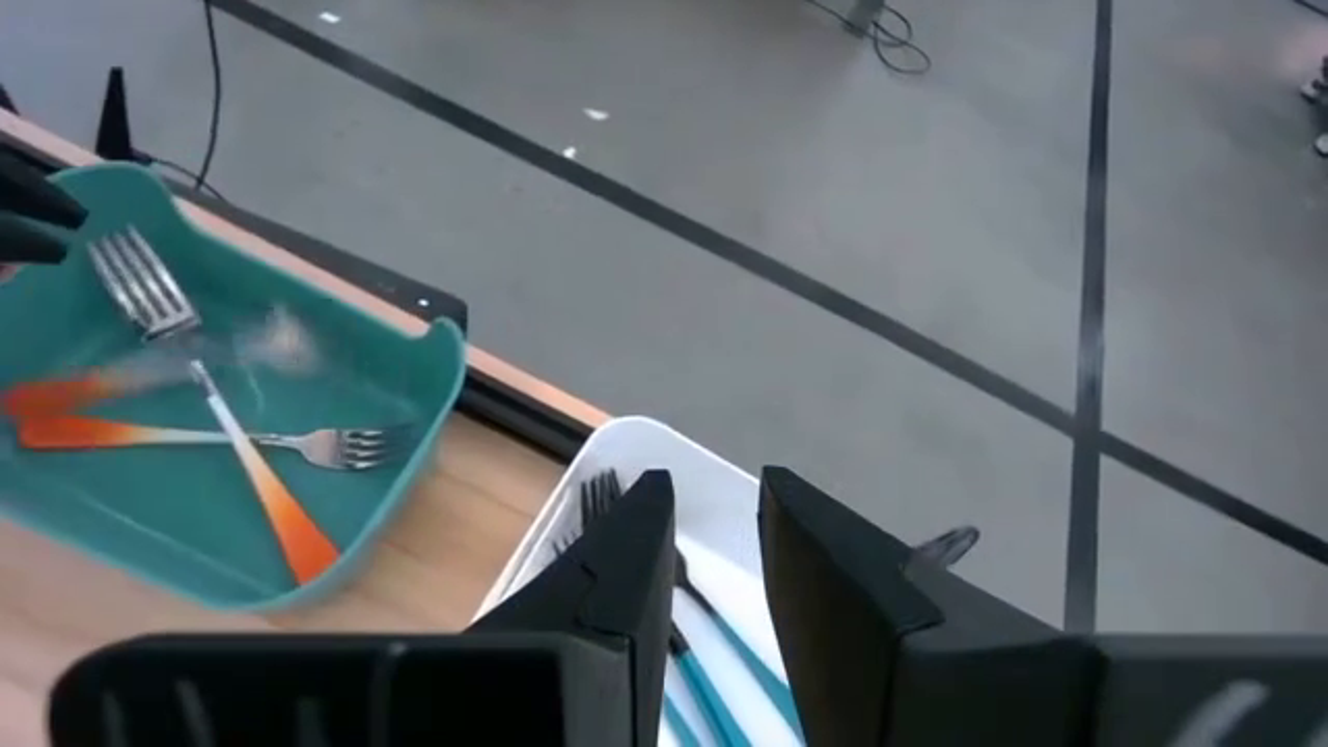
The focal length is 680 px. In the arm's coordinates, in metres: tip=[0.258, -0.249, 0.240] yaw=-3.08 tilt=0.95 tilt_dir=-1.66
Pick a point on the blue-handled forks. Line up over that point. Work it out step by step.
Blue-handled forks: at (696, 665)
Spot straight below the gripper: (572, 697)
Error right in the picture: about 0.058 m
Error up in the picture: about 0.016 m
Picture right, in the arm's axes = (cos(yaw), sin(yaw)) = (cos(-3.08), sin(-3.08)) = (-0.998, -0.062)
Picture up, in the arm's axes = (-sin(yaw), cos(yaw)) = (0.062, -0.998)
Move = error right * picture right + error up * picture up = 0.058 * (-0.998, -0.062) + 0.016 * (0.062, -0.998) = (-0.057, -0.020) m
New position = tip + move = (0.258, -0.249) + (-0.057, -0.020) = (0.201, -0.269) m
Length of the move = sqrt((-0.057)^2 + (-0.020)^2) = 0.060 m
Lined up to begin with (within 0.02 m)? 0.060 >= 0.02, so no
